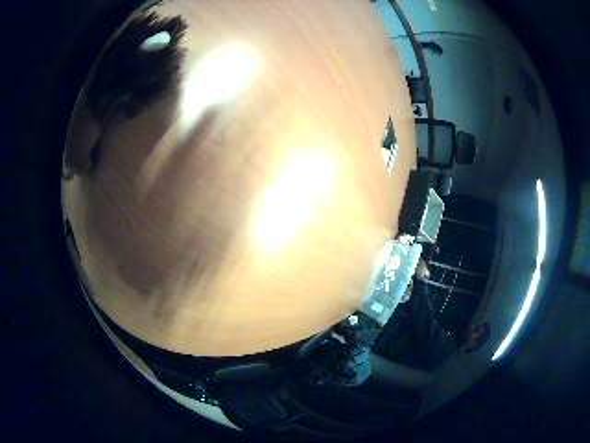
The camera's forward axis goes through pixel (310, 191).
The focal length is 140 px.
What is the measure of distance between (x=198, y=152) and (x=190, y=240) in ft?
0.276

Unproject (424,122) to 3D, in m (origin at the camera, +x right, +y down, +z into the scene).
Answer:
(1.077, -0.616, 0.971)

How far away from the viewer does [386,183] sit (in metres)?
0.451

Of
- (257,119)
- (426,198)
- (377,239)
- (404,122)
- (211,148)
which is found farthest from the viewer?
(426,198)

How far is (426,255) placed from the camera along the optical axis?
2.673ft

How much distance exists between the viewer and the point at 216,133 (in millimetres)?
105

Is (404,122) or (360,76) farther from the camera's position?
(404,122)

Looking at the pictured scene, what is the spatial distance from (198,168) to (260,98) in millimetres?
95

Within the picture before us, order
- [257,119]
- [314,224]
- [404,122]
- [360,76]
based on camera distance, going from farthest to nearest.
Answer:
[404,122], [360,76], [314,224], [257,119]

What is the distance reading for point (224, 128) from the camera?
0.358 feet

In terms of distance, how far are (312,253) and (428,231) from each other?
1.067 m

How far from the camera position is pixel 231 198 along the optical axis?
12.6 cm

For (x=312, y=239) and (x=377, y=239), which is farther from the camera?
(x=377, y=239)

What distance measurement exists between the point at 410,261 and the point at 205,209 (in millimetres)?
766

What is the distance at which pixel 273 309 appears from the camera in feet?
0.602

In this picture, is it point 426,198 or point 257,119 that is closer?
point 257,119

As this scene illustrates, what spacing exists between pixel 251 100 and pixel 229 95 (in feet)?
0.079

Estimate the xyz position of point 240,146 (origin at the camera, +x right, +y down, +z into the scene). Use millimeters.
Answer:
(-70, -41, 124)

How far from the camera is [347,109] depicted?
23.3 centimetres

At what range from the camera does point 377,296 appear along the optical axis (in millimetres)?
520

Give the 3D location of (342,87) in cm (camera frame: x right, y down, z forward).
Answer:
(5.7, -18.4, 21.3)

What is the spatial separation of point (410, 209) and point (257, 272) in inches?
34.39

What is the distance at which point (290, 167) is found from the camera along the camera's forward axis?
0.170 m
